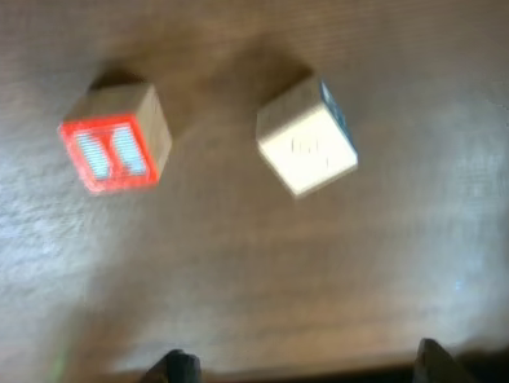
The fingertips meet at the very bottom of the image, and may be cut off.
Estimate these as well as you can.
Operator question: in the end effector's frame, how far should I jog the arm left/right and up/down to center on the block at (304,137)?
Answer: Move 0.5 cm to the right and 3.2 cm up.
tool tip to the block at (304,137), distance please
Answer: 9.0 cm, roughly.
